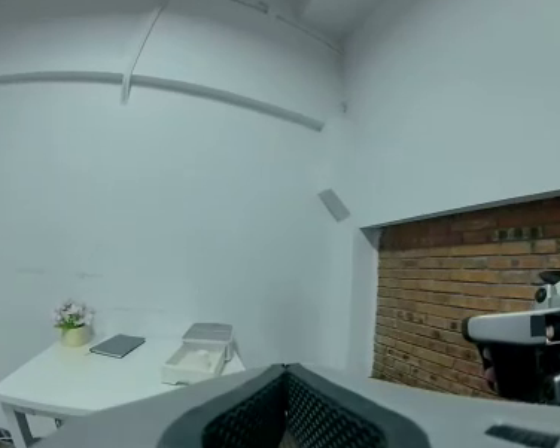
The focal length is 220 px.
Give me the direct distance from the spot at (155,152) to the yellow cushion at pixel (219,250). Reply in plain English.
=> This image doesn't seem to have a yellow cushion in it.
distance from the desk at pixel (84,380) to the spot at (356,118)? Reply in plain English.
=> Looks like 193.1 centimeters.
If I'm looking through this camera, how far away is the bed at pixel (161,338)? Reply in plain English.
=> I can't answer that: there isn't a bed in the photo.
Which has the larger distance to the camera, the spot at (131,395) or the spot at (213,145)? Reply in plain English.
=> The spot at (213,145) is farther.
